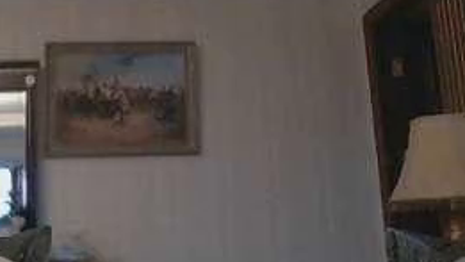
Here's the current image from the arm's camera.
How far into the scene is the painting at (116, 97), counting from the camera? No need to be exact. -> ~147in
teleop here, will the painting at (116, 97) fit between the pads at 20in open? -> no
